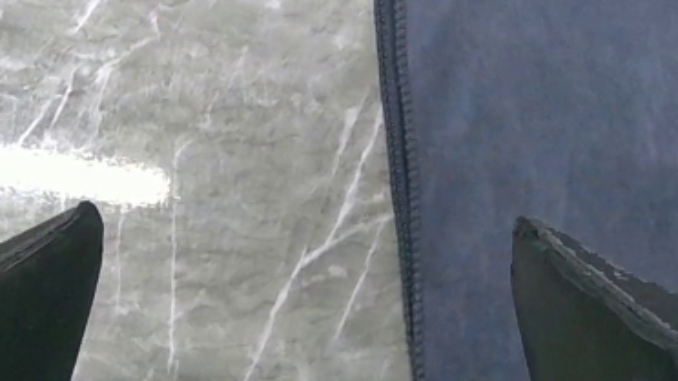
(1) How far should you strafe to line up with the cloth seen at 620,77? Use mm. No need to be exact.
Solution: right: 159 millimetres
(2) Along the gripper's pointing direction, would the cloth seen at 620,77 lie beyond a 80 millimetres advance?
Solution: yes
